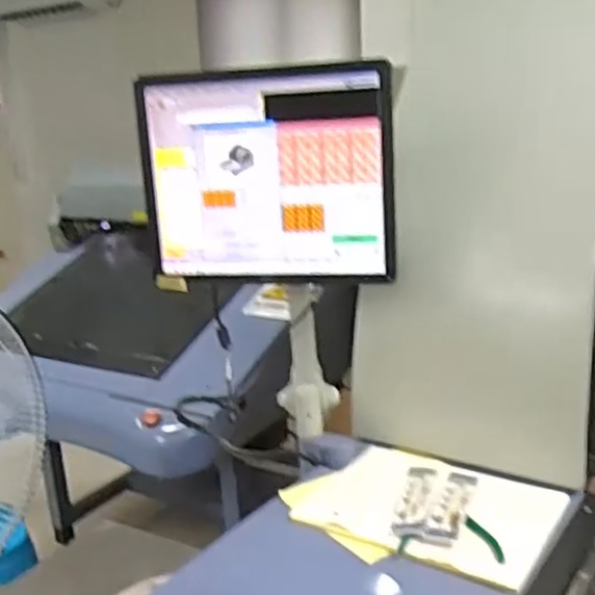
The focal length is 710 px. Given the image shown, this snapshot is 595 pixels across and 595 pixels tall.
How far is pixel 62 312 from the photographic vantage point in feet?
7.72

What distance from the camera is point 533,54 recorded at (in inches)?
38.44

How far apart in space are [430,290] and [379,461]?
0.894ft

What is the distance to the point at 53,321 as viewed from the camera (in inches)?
89.76

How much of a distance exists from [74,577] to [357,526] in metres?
0.67

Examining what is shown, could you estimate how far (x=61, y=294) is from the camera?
229.5 centimetres

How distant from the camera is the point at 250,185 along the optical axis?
3.377 ft

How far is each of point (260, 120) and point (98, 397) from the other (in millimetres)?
948

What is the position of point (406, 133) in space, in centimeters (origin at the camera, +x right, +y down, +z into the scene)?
(16.1, -24.2, 105.6)

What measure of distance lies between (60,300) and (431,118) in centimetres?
160.7

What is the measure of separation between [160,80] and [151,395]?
950 mm

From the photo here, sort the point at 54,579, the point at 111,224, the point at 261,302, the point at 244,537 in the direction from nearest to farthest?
the point at 244,537, the point at 54,579, the point at 261,302, the point at 111,224

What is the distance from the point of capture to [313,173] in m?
1.00

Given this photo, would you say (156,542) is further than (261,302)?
No

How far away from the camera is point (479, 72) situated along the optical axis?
1004mm

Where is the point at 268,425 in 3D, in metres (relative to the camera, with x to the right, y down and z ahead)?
(-0.068, 0.307, 1.703)

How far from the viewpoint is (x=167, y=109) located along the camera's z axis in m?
1.03

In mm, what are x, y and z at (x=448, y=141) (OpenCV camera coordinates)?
(220, -226, 1036)

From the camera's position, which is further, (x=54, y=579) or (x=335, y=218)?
(x=54, y=579)

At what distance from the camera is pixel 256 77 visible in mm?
1030

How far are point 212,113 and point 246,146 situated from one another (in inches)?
2.59

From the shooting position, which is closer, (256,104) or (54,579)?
(256,104)

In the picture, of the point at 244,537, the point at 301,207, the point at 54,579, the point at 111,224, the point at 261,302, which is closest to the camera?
the point at 244,537
